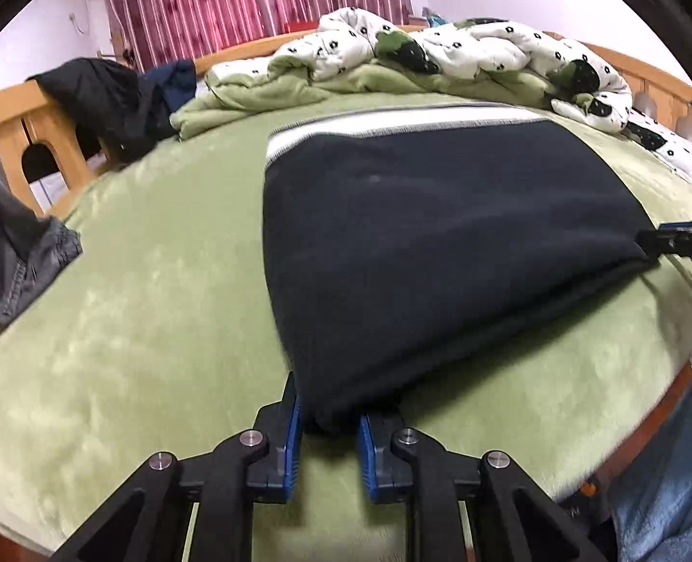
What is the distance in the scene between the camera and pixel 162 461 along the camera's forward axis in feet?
0.19

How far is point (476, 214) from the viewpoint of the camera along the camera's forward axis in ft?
0.48

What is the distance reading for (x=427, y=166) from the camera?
0.682 ft

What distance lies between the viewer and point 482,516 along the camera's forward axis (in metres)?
0.05

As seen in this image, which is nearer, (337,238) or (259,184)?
(337,238)

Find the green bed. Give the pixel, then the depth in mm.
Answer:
(138, 283), 203 mm

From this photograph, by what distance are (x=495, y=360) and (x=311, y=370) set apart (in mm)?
87

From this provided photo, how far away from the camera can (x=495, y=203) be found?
0.525ft

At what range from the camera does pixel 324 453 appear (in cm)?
10.4

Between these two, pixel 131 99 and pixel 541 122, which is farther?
pixel 131 99

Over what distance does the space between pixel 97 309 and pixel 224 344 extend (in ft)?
0.50

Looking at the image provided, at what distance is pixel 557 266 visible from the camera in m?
0.11

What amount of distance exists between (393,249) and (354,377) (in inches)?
2.41

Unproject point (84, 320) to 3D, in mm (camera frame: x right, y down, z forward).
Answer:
(-220, 28, 178)

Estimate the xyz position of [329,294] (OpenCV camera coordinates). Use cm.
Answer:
(-0.7, 0.5, 11.7)

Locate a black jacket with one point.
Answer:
[99, 99]

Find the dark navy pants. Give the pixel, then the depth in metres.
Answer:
[428, 240], 0.128 metres

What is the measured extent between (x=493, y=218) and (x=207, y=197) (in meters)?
0.30

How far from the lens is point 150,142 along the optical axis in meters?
0.71

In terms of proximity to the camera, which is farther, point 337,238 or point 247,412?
point 337,238
